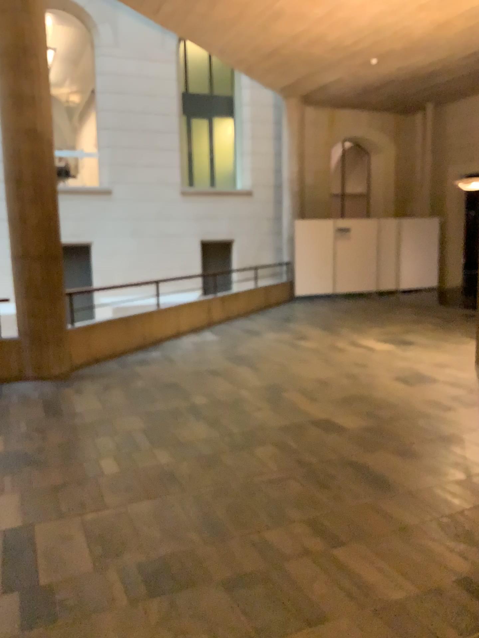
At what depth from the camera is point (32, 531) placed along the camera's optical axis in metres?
2.91

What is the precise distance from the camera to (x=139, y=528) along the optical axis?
291 cm

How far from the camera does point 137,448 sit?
400cm

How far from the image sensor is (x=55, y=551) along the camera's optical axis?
2.72 m

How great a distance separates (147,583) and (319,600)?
772 millimetres

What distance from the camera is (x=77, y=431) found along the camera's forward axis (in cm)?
436

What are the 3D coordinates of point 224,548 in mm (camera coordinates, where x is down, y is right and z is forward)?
(1159, -80, 2703)

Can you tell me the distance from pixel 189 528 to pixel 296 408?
2.05 meters

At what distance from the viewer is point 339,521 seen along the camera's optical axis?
2.93 metres

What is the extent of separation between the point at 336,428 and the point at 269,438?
0.57m

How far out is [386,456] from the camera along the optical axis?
12.3 feet

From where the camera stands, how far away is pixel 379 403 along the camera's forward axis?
4824 millimetres

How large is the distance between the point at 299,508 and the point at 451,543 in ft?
2.68

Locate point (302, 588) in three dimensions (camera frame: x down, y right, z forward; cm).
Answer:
(120, 27, 238)

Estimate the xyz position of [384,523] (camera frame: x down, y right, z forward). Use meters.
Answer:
(1.10, 0.77, 2.88)

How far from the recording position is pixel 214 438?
416cm
